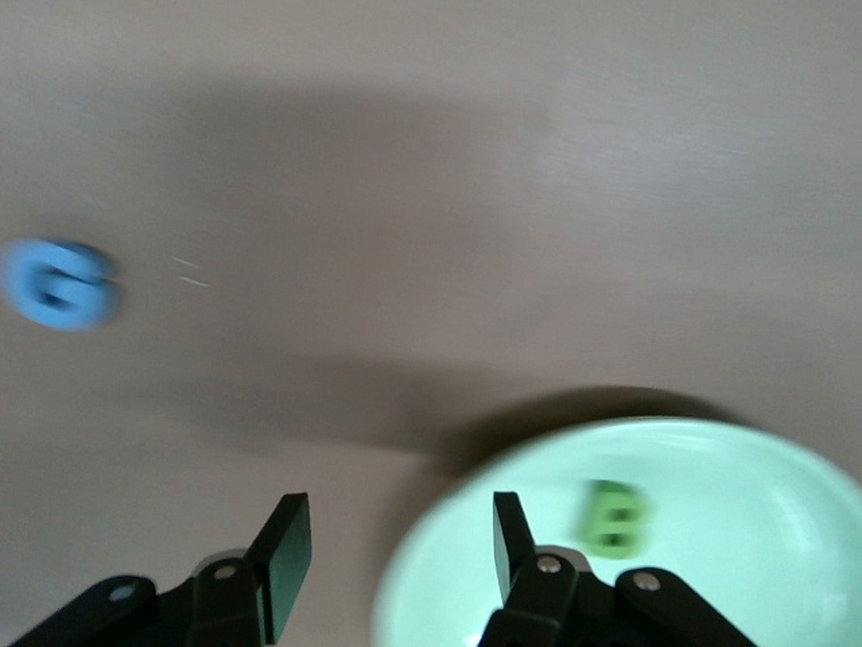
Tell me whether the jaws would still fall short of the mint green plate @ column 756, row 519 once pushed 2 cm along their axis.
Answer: Yep.
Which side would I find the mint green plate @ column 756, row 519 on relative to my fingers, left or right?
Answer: The answer is right.
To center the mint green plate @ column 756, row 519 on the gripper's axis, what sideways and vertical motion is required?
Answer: It's 13.9 cm to the right and 2.2 cm down in the gripper's frame.
